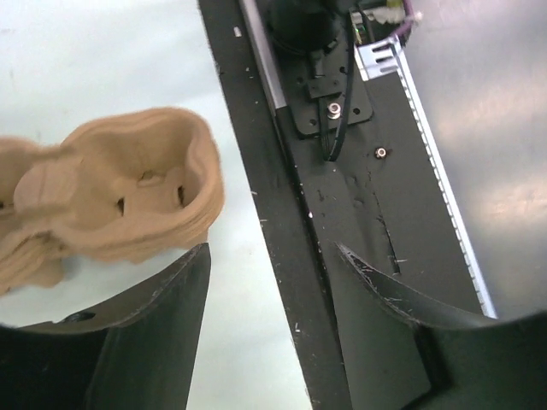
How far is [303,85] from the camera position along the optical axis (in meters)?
0.289

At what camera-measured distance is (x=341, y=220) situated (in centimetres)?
28.0

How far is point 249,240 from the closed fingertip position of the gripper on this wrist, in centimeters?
13.2

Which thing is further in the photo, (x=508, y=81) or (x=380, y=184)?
(x=508, y=81)

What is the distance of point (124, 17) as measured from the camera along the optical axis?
0.994 feet

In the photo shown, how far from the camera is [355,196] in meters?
0.282

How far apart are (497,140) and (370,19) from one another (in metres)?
0.162

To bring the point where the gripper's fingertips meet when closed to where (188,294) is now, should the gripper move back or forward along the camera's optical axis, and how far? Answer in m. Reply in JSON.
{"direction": "back", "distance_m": 0.039}

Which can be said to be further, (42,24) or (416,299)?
(42,24)

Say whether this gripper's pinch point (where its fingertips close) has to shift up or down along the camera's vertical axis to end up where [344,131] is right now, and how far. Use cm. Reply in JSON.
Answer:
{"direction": "up", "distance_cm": 7.8}

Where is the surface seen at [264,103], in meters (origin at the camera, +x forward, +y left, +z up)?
(0.307, 0.012, 0.094)

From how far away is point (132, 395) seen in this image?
0.070m

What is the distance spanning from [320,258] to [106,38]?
10.82 inches

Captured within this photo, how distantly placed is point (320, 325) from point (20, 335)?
25.5cm

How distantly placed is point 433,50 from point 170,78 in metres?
0.246

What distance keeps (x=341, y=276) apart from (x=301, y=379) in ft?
0.563

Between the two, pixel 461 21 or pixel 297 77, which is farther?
pixel 461 21

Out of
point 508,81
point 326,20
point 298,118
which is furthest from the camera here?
point 508,81

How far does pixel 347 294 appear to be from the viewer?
0.409 feet

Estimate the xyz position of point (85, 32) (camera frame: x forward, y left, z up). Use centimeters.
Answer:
(29.9, 17.6, 15.7)

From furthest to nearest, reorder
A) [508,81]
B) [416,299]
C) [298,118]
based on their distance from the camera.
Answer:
[508,81] → [298,118] → [416,299]

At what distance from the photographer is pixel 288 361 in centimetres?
26.7

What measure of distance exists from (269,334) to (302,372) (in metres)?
0.041

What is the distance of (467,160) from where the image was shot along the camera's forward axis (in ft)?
0.971

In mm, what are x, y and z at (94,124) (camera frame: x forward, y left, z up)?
(219, 122, 54)

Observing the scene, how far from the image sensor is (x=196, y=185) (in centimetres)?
21.7

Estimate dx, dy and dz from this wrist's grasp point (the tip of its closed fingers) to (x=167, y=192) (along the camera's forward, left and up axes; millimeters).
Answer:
(110, 84, 28)
